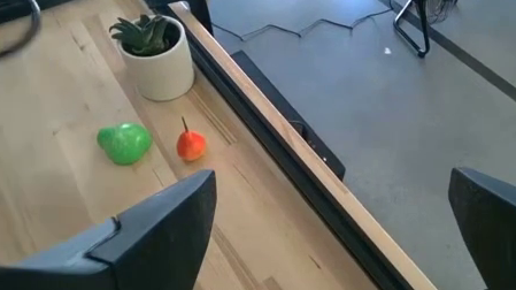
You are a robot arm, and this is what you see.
[request] As the camera sees it, are both 'the gripper isn't right of the green fruit seen at [125, 139]' and 'the green fruit seen at [125, 139] isn't left of the gripper' true?
[reply] No.
[request] If the wrist camera were remounted upside down, on which side of the gripper would the green fruit seen at [125, 139] show up in its photos, right or left?
[reply] Right.
